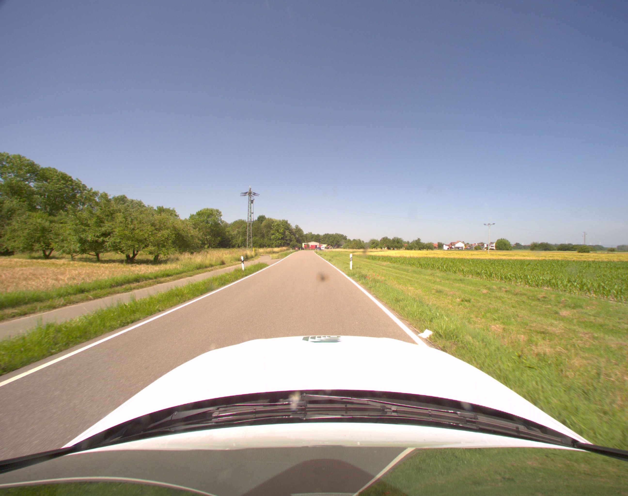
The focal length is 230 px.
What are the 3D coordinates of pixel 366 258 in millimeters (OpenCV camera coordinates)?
(9231, 2200, 44627)

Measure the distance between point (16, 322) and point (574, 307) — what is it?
16937 millimetres

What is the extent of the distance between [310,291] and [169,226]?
62.4 feet

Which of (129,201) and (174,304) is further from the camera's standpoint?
(129,201)

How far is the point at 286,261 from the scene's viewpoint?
2775 cm

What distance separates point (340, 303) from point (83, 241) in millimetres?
24781

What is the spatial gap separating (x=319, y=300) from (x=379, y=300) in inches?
68.2

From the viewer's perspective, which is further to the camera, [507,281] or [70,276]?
[507,281]

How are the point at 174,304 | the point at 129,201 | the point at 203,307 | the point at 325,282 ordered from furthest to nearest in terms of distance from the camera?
the point at 129,201, the point at 325,282, the point at 174,304, the point at 203,307

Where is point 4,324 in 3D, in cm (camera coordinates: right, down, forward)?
(-764, 188, 572)

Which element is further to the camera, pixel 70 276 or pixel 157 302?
pixel 70 276

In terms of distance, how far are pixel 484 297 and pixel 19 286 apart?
61.1 ft

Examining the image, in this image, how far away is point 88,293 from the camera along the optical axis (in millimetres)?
8821

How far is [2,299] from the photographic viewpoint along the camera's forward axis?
661 cm

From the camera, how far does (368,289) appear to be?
8427 millimetres

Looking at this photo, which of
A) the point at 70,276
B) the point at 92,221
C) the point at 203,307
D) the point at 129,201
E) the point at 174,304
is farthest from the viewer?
the point at 129,201

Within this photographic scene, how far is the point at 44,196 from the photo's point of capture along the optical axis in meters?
47.2

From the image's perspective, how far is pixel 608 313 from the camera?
25.0ft

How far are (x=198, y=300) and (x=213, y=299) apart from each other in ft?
1.35

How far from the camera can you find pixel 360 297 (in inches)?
279

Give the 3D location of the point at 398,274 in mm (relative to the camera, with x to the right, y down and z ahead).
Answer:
(6630, 2262, 19456)

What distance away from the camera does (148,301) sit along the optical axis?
6.51 meters

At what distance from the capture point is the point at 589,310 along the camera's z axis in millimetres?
8015
